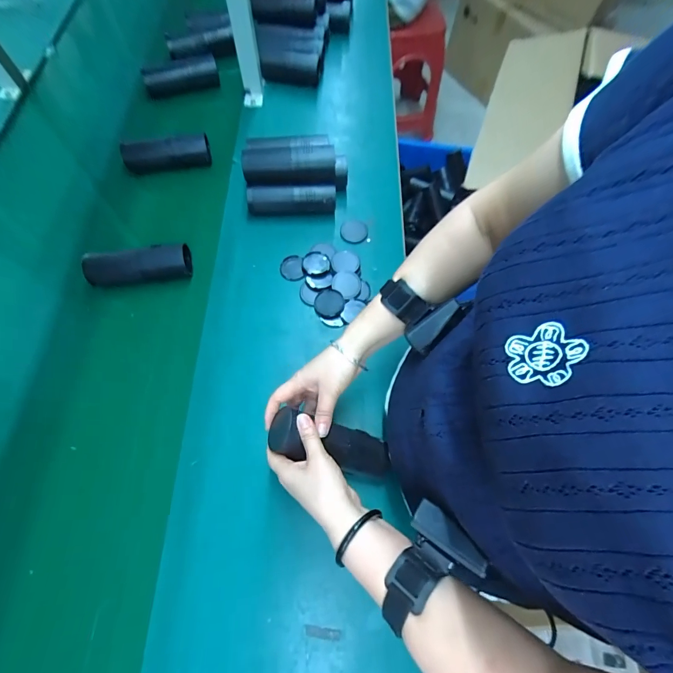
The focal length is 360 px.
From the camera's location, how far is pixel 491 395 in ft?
0.654

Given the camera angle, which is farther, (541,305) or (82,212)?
(82,212)

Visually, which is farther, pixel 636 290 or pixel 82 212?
pixel 82 212

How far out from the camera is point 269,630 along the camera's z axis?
0.440 m

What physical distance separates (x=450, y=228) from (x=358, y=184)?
0.437 meters

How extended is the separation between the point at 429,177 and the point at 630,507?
4.970ft

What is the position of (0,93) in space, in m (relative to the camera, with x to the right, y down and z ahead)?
(-0.773, -0.560, 0.828)

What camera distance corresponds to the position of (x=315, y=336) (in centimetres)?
60.1

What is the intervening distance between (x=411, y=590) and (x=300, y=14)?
1.176m

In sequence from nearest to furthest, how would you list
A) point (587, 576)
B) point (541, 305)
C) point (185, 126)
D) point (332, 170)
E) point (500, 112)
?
1. point (587, 576)
2. point (541, 305)
3. point (332, 170)
4. point (185, 126)
5. point (500, 112)

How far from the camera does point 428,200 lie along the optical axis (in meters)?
1.305

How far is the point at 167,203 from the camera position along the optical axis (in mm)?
1171

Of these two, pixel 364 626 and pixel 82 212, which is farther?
pixel 82 212

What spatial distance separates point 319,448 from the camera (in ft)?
1.291

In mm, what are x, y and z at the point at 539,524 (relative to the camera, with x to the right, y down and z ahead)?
(93, 86, 164)

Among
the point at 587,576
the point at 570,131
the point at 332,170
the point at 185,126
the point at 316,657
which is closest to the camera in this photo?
the point at 587,576

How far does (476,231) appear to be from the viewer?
37.6 centimetres

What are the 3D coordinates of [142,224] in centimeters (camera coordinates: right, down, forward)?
(-65.1, -37.6, 120.6)

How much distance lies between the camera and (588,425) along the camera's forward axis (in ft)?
0.521

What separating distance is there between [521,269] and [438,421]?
0.146 metres

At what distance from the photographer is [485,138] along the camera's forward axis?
104.4 cm

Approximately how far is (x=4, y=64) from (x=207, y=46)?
0.469 meters

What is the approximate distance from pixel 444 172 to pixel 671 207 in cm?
128.7
